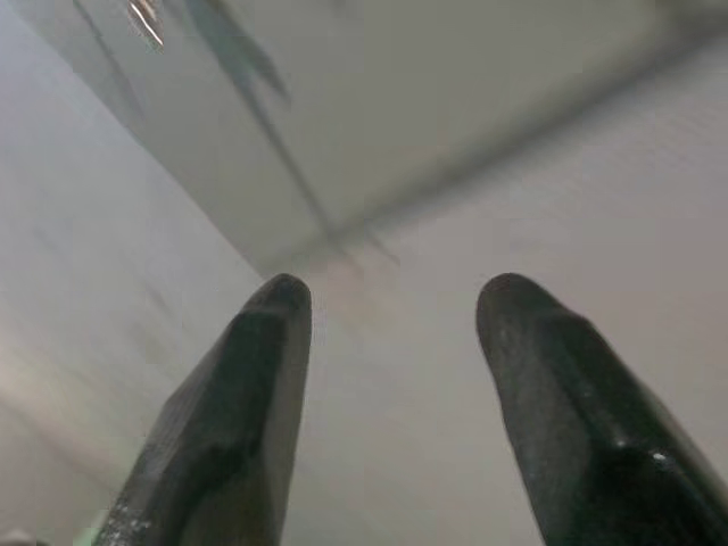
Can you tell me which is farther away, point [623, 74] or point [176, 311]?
point [176, 311]
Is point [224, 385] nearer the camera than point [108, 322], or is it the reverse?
point [224, 385]
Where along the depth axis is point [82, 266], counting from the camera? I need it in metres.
0.384
